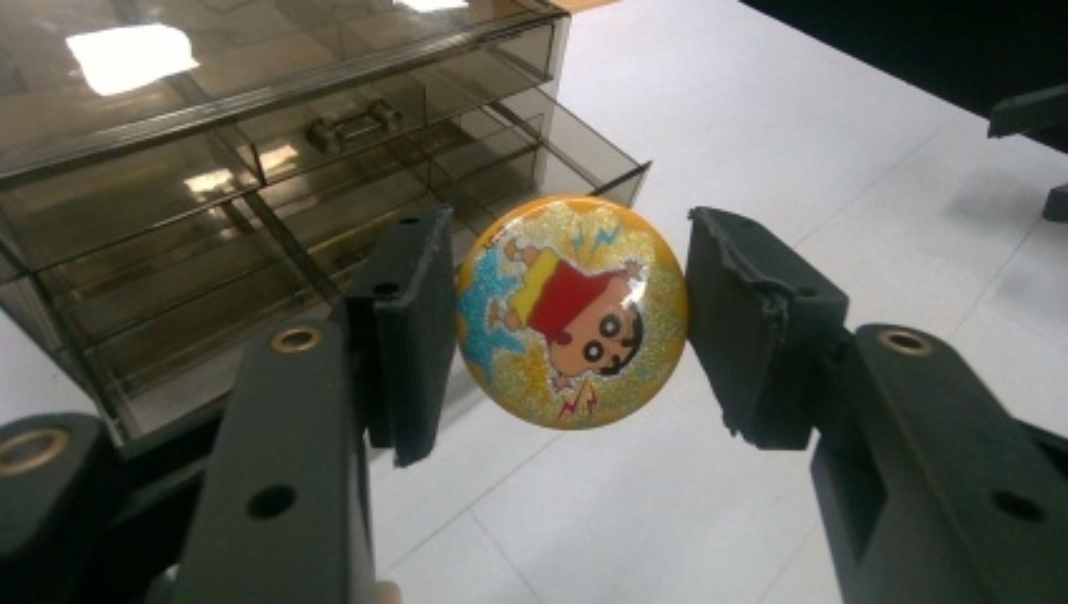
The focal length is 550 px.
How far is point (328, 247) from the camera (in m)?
0.237
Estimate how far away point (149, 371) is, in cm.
20.8
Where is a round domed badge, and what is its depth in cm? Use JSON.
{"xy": [573, 313], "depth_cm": 9.4}
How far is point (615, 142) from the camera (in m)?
0.374
